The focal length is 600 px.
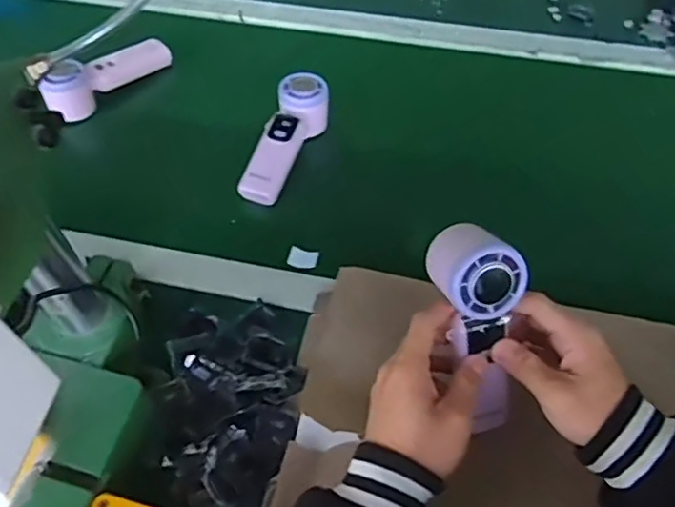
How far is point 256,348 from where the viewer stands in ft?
1.80

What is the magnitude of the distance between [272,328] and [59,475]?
210 mm

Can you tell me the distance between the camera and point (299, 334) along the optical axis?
0.56 metres

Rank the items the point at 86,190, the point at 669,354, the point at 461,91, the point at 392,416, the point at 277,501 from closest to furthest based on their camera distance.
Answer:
1. the point at 392,416
2. the point at 277,501
3. the point at 669,354
4. the point at 86,190
5. the point at 461,91

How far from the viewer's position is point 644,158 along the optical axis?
0.94m

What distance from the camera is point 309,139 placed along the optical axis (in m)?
0.69

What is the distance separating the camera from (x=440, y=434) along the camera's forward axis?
0.40m

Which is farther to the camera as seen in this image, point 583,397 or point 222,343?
point 222,343

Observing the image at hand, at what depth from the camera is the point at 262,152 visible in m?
0.65

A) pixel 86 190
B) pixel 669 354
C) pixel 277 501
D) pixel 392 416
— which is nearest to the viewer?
pixel 392 416

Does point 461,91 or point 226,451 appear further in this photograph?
point 461,91

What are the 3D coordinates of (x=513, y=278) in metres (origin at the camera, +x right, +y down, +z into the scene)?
(0.122, 0.018, 0.416)

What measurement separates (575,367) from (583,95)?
54.6 centimetres

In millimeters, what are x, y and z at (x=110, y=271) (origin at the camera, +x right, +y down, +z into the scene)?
(-202, 16, 533)

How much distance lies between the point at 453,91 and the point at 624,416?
510 millimetres

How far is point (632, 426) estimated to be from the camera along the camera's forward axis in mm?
419

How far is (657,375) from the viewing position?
533mm

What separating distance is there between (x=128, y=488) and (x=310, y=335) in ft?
0.64

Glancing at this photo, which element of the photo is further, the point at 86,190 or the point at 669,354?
the point at 86,190

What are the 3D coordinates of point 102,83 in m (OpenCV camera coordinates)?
(-0.289, -0.209, 0.736)

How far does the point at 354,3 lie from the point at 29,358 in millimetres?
779

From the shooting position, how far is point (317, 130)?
70.0 centimetres

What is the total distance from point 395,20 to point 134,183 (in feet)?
1.37
